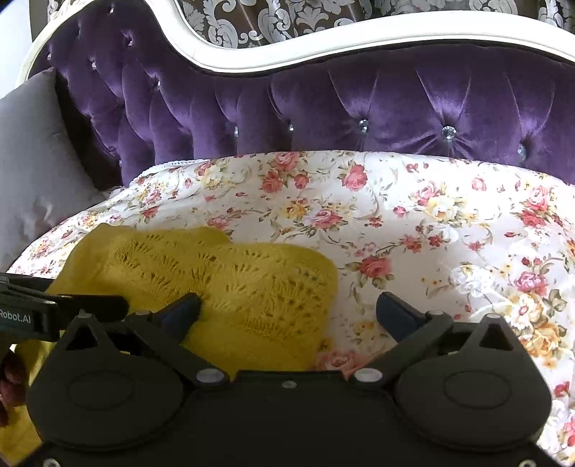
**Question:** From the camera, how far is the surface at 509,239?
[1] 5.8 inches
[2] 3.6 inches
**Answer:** 1

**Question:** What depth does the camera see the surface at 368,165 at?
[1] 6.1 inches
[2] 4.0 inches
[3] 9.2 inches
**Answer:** 3

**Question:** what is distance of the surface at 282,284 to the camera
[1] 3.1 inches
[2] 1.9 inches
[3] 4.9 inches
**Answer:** 3

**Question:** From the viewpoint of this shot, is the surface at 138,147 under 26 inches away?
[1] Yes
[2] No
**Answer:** 1

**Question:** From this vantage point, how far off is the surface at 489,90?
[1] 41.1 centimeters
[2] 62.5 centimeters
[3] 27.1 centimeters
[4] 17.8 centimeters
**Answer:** 4

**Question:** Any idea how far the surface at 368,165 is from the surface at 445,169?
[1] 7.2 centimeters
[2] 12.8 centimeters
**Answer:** 1

